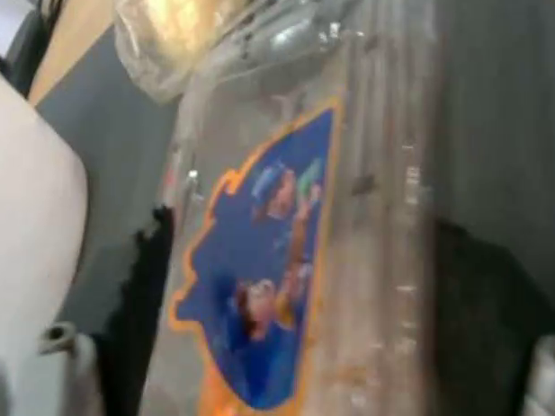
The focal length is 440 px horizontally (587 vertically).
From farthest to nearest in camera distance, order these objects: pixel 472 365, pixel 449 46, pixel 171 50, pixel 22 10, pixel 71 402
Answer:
1. pixel 22 10
2. pixel 171 50
3. pixel 449 46
4. pixel 472 365
5. pixel 71 402

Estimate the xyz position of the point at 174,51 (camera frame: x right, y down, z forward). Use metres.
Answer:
(-0.050, -0.056, 0.209)

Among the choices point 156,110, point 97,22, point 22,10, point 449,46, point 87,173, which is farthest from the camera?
point 22,10

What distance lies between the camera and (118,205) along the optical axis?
0.276 m

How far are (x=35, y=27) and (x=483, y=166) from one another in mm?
745

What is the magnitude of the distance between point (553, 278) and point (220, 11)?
0.504 ft

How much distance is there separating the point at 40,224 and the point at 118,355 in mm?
224

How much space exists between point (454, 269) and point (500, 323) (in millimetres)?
17

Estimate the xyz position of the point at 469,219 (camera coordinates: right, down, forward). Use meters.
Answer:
(0.052, 0.003, 0.122)

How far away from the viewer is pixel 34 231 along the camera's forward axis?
273mm

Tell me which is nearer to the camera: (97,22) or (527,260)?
(527,260)

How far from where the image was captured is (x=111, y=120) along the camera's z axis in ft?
1.085

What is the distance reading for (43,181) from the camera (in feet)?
0.942

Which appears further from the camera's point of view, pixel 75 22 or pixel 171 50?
pixel 75 22

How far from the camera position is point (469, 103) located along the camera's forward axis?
134 mm

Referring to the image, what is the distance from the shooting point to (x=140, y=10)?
0.689 feet

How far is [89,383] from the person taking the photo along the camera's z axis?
81 millimetres

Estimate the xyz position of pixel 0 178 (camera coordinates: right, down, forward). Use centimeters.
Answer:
(-17.1, -1.4, 26.0)

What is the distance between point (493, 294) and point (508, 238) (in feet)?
0.087

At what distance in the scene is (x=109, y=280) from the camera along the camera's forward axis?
0.100 meters

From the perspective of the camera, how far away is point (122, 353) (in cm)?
9.2

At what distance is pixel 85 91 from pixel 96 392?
364 millimetres

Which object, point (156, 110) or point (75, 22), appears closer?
point (156, 110)
